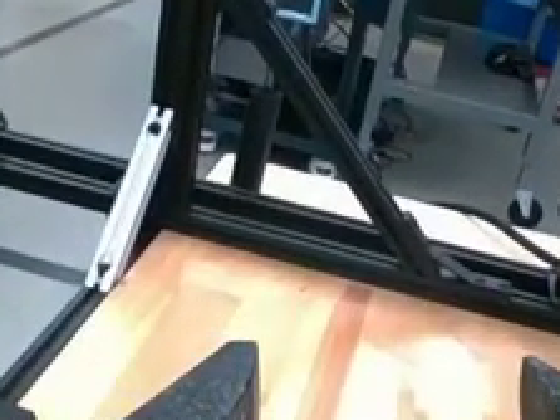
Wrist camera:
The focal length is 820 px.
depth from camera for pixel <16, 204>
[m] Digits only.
2.291
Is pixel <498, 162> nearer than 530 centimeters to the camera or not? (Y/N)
Y
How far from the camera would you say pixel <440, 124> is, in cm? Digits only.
345.2
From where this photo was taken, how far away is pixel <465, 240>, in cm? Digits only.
72.7
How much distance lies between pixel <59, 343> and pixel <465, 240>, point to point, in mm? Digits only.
373
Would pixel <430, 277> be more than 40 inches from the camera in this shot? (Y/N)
N
